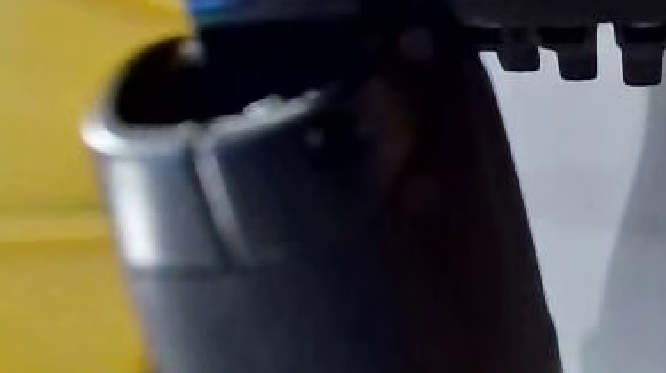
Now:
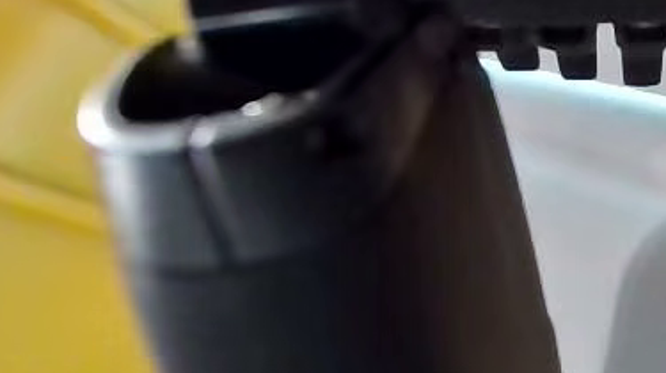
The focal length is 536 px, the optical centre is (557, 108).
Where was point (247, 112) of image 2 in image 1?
on the gripper
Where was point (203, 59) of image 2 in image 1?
on the gripper
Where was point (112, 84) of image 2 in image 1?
on the gripper
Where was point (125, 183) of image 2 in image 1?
on the gripper
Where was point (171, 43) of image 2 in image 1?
on the gripper
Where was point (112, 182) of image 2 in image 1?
on the gripper
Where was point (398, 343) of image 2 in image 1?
on the gripper
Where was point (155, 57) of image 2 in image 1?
on the gripper
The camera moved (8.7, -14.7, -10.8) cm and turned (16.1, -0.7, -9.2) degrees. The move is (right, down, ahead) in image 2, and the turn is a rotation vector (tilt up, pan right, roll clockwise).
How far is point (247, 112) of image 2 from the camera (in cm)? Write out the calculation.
In image 1: it moves with the camera, so can't triangulate
Estimated depth ≈ 5.2 cm
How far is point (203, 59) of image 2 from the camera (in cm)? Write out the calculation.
In image 1: it moves with the camera, so can't triangulate
Estimated depth ≈ 6.2 cm
